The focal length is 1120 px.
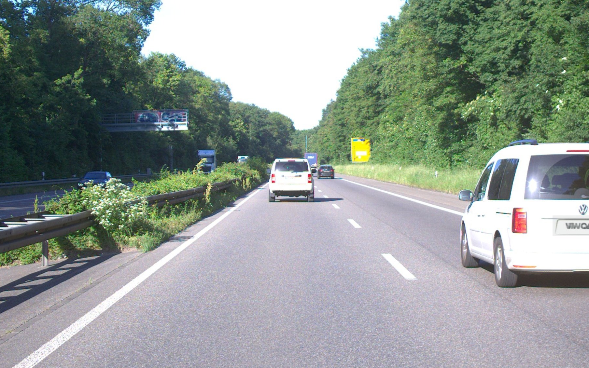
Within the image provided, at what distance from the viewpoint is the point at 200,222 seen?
1087 inches

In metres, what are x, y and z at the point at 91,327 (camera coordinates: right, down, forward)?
(-1.87, 1.32, 10.31)

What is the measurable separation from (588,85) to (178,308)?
38.2 meters

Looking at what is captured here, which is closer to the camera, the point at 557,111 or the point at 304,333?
the point at 304,333

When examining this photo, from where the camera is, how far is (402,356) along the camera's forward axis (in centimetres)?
893

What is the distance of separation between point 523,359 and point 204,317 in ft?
11.5

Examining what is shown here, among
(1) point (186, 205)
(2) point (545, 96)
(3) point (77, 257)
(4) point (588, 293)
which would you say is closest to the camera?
(4) point (588, 293)

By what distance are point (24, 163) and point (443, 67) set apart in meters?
28.7

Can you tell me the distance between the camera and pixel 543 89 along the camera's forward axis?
5084 cm

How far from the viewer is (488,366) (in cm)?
843

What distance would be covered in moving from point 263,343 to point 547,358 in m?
2.34

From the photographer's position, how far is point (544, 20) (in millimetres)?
54378

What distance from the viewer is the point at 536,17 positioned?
54.5m

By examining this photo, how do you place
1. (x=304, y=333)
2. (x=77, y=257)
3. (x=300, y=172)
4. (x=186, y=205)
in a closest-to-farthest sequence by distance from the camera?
1. (x=304, y=333)
2. (x=77, y=257)
3. (x=186, y=205)
4. (x=300, y=172)

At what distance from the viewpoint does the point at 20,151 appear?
72839mm

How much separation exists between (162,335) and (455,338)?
2.57 metres

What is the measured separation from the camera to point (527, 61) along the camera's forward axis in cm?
6186

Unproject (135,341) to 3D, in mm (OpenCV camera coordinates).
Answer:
(-1351, 1333, 9526)

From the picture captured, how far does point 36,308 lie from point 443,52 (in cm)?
6126

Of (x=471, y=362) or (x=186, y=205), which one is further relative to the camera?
(x=186, y=205)

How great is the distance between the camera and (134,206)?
826 inches

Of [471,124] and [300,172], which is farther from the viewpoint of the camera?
[471,124]

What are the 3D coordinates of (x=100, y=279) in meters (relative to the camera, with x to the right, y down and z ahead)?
(-2.46, 1.21, 14.14)
